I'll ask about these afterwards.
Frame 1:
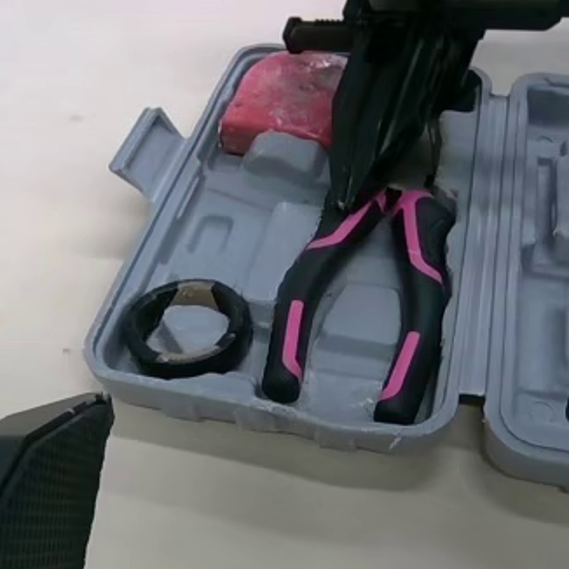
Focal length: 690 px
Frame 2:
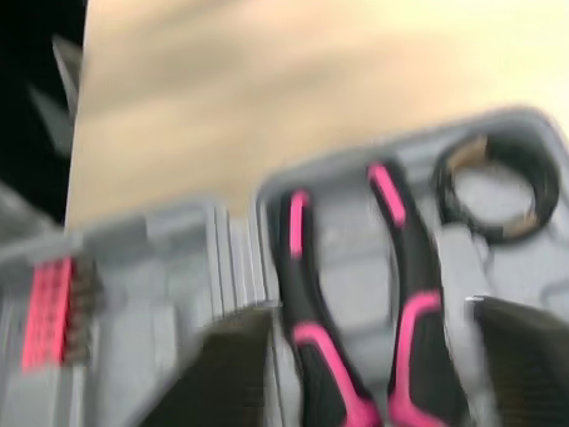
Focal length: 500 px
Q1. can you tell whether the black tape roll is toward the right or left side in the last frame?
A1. right

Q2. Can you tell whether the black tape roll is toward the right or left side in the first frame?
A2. left

